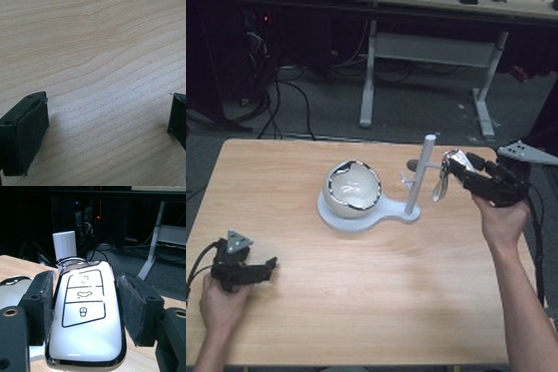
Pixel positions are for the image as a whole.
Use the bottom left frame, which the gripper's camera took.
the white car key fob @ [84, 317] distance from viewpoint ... 89 mm
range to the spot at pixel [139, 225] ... 1976 mm
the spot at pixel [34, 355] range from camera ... 311 mm
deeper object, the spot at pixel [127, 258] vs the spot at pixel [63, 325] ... The spot at pixel [127, 258]
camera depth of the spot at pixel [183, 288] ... 1457 mm
